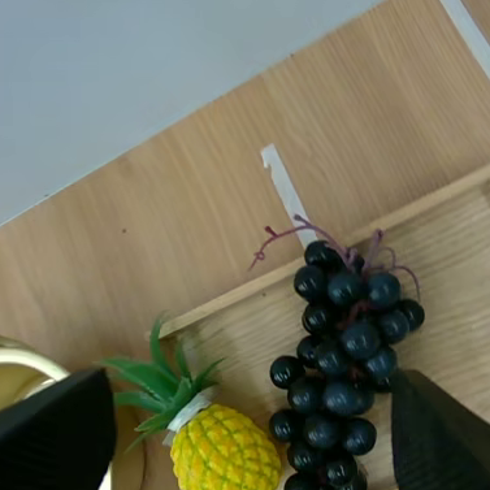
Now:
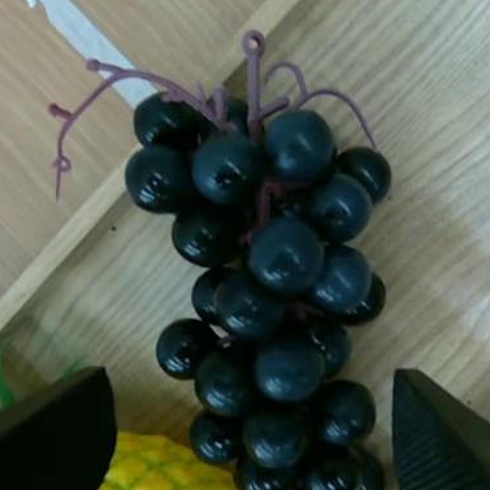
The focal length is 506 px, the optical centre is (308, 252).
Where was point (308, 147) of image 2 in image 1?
[387, 292]
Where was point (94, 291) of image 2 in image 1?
[238, 325]
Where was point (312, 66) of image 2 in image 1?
[401, 250]
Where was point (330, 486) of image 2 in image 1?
[338, 473]
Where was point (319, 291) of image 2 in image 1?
[368, 363]
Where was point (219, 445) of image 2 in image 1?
[284, 430]
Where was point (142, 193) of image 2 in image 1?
[300, 285]
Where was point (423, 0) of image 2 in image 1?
[467, 238]
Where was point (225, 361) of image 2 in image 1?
[308, 384]
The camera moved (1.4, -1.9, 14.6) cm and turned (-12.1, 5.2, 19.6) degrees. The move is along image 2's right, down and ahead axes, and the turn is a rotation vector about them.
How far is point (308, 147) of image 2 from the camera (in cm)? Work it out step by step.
Same point in image 1: (387, 292)
Lens distortion: small
With the camera's turn undone = (387, 292) rotated by (12.1, -5.2, -19.6) degrees = (332, 166)
Disparity in x = 332 - 308 = 24 px
Pixels from centre = 332 - 308 = 24 px
Depth = (focal length × move right - pixels from centre × move ahead) / disparity = (506 × 1.4 - 24 × 14.6) / 24 = (708.4 - 350.4) / 24 = 358 / 24 = 14.9 cm
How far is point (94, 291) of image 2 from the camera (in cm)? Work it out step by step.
Same point in image 1: (238, 325)
Lens distortion: small
With the camera's turn undone = (238, 325) rotated by (12.1, -5.2, -19.6) degrees = (203, 247)
Disparity in x = 203 - 94 = 109 px
Pixels from centre = 203 - 308 = -105 px
Depth = (focal length × move right - pixels from centre × move ahead) / disparity = (506 × 1.4 - (-105) × 14.6) / 109 = (708.4 - (-1533)) / 109 = 2241.4 / 109 = 20.6 cm
